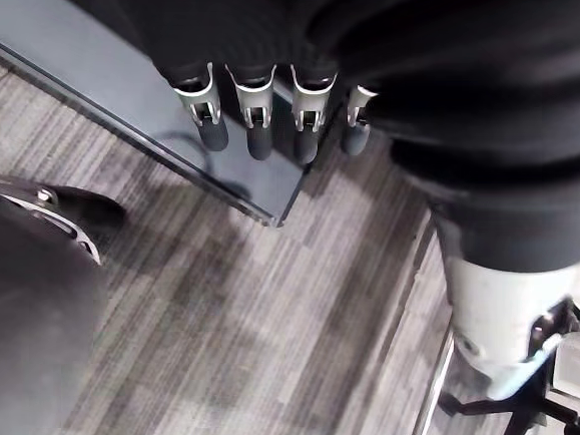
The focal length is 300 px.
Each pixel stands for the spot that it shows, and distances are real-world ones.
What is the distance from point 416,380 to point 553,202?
95.3 cm

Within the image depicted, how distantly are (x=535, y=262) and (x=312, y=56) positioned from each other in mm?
73

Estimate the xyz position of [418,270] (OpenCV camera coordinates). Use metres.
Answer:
(0.354, 0.145, 0.828)

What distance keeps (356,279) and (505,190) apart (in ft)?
2.335

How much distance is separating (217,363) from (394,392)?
0.500 metres

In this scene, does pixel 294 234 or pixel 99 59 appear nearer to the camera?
pixel 99 59

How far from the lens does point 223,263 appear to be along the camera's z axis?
2.008ft

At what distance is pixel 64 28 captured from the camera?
400mm

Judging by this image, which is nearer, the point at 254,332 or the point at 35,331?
the point at 35,331

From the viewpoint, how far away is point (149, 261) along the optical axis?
56.1 cm

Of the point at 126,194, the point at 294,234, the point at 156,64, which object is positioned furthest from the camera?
the point at 294,234

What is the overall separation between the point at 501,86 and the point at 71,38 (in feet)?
1.691

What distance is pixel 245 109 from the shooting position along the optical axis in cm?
14.9

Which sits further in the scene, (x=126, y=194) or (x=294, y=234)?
(x=294, y=234)

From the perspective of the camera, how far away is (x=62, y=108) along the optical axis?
0.513 metres

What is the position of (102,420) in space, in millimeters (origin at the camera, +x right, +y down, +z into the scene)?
(-330, 358, 530)

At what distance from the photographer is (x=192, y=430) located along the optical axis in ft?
1.942

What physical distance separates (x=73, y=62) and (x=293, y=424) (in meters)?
0.780

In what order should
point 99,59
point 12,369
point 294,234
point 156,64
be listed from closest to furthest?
point 156,64
point 12,369
point 99,59
point 294,234

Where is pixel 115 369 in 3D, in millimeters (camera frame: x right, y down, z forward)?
(-309, 270, 539)

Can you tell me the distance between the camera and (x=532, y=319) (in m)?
0.083

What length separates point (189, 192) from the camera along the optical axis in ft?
1.932

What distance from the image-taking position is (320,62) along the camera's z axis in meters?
0.082
